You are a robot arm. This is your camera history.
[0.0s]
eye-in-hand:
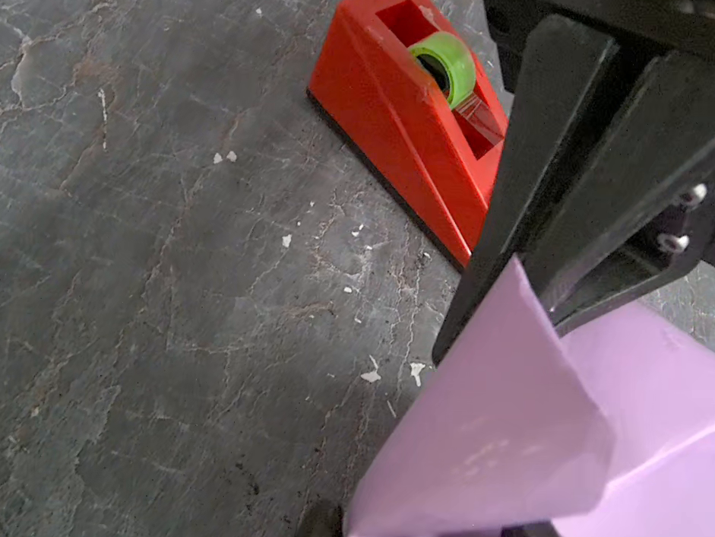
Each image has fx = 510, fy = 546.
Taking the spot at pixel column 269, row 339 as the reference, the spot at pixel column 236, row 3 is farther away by 7.8 centimeters.
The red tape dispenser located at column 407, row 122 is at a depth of 26.1 centimeters.
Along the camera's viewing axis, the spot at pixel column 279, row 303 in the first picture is 24.9 centimeters out.
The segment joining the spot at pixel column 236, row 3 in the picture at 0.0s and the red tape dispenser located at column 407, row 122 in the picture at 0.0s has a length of 14.2 centimeters.
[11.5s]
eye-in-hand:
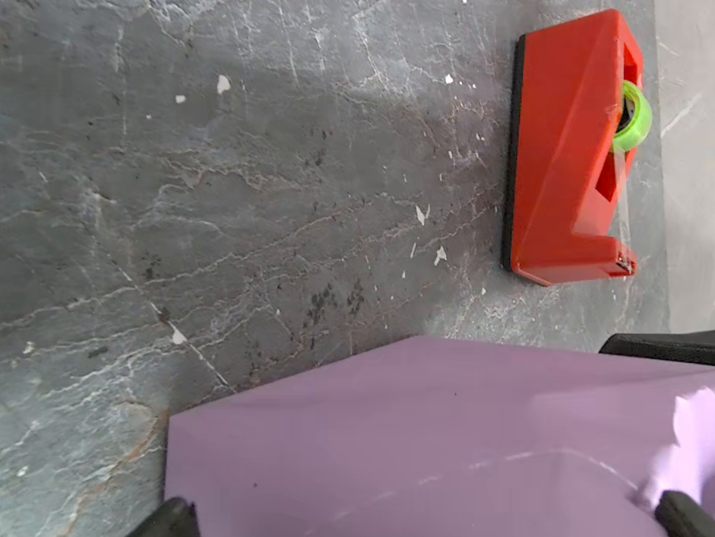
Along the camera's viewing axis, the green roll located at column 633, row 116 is 27.9 centimeters out.
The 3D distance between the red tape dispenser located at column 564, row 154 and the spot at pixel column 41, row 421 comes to 26.7 centimeters.
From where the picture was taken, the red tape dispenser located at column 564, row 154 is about 28.6 centimeters away.
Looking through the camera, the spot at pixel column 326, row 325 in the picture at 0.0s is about 25.2 centimeters away.
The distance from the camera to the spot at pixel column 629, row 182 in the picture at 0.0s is 9.2 centimeters.
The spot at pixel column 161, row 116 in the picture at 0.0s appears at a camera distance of 27.0 centimeters.
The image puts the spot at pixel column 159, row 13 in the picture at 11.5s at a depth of 16.1 centimeters.
